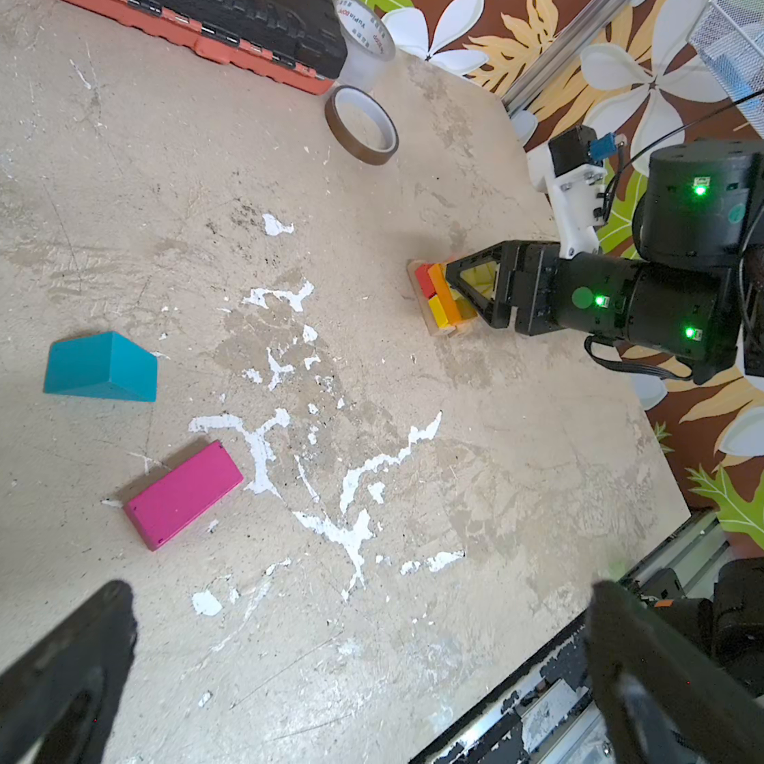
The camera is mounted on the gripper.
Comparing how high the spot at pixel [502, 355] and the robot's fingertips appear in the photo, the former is higher.
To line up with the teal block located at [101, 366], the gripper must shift left.
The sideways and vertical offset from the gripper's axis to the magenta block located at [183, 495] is 10 cm left and 10 cm down.
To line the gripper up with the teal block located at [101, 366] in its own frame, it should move 14 cm left and 3 cm down.
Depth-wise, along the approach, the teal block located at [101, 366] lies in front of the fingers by 16 cm.
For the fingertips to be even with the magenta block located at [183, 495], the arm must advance 14 cm.
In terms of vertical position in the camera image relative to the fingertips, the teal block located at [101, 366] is further up.
